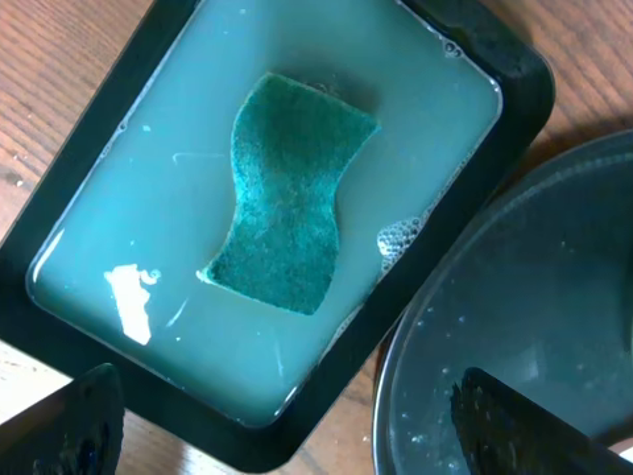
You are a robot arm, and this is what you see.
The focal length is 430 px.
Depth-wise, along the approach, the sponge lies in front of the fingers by 13.0 cm.
